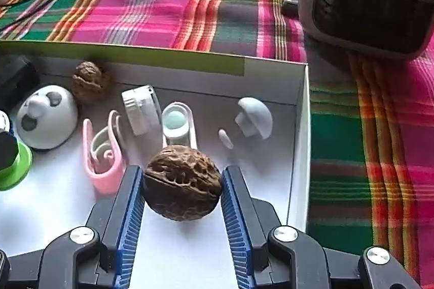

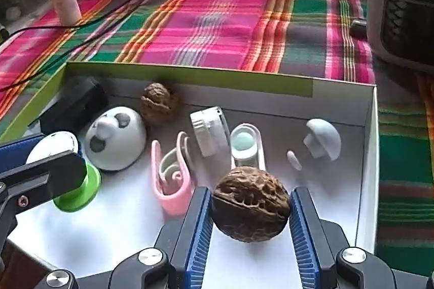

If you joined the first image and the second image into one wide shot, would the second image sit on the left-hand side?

yes

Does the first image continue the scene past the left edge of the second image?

no

